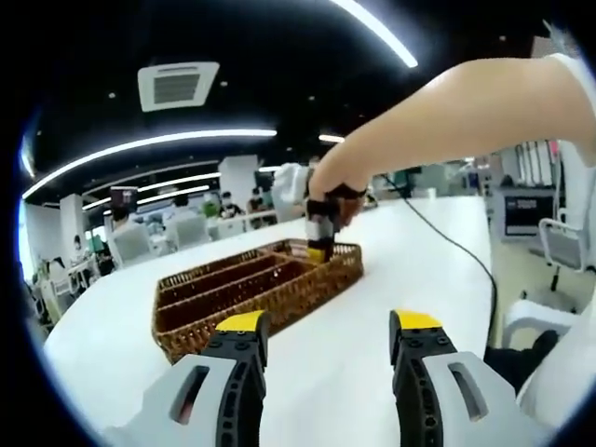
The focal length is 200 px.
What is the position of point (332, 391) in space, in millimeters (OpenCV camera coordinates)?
(11, 132, 120)

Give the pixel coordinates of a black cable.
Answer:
[453,244]

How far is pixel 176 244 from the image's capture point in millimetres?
1781

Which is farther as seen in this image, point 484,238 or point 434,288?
point 484,238

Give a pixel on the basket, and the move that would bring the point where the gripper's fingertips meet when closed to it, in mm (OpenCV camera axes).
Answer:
[251,291], offset (-102, 45, 160)

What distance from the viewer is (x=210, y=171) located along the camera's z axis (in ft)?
12.380

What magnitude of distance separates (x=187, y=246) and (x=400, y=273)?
219.4 centimetres

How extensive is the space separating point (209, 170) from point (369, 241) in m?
4.318

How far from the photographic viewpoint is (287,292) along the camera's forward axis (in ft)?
0.759

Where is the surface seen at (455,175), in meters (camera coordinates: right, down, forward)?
(2.683, -1.059, 3.102)

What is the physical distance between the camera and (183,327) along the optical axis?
5.70 inches

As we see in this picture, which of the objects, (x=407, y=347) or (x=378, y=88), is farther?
(x=378, y=88)

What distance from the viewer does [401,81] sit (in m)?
2.198

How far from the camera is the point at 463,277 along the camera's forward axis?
9.49 inches

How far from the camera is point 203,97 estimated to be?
1576mm

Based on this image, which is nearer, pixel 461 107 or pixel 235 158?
pixel 461 107

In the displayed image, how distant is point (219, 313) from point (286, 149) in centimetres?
434.7

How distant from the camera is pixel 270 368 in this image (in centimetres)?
15.4

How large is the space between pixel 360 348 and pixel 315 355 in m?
0.046
